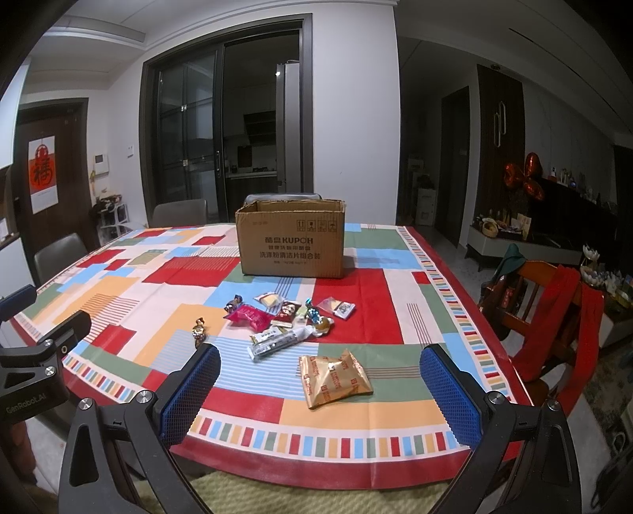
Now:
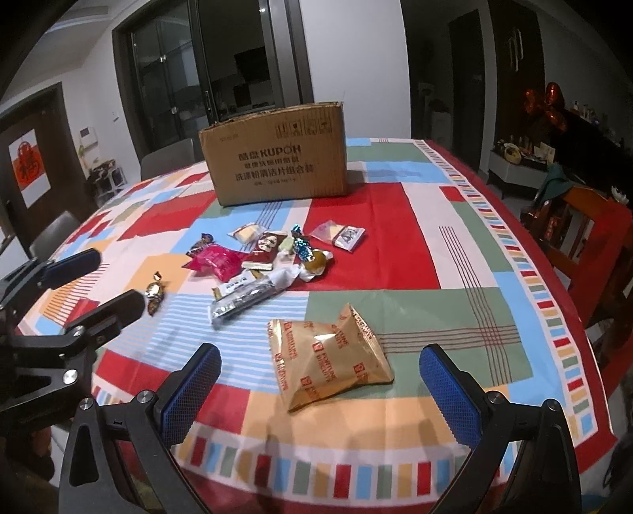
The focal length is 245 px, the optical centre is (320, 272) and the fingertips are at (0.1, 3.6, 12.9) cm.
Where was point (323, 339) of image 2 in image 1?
[334, 364]
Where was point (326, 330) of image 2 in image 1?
[336, 360]
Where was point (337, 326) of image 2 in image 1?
[342, 358]
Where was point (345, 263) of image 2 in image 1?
[342, 326]
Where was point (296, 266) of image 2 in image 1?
[309, 326]
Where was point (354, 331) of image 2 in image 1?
[351, 362]
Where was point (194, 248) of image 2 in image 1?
[229, 305]
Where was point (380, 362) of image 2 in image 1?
[365, 381]
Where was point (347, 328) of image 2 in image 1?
[347, 360]
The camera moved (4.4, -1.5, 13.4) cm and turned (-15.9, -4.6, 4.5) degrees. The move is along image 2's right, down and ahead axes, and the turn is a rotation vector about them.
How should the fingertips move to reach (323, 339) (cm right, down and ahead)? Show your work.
Same point in image 1: (334, 364)
Lens distortion: too large to triangulate
Depth ≈ 15.4 cm
Right of the camera = (x − centre x) × depth / focal length = (323 − 320) × 15.4 / 245 = 0.2 cm
Down from the camera = (y − centre y) × depth / focal length = (339 − 272) × 15.4 / 245 = 4.2 cm
Offset = (right, down, depth) − fingertips = (0.2, 4.2, 15.4) − (0.1, 3.6, 12.9) = (0.1, 0.6, 2.5) cm
Between the fingers? no
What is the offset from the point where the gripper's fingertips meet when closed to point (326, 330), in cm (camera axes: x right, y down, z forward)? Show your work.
Same point in image 1: (336, 360)
Lens distortion: too large to triangulate
Depth ≈ 15.9 cm
Right of the camera = (x − centre x) × depth / focal length = (326 − 320) × 15.9 / 245 = 0.4 cm
Down from the camera = (y − centre y) × depth / focal length = (330 − 272) × 15.9 / 245 = 3.8 cm
Offset = (right, down, depth) − fingertips = (0.4, 3.8, 15.9) − (0.1, 3.6, 12.9) = (0.3, 0.2, 3.0) cm
Between the fingers? no
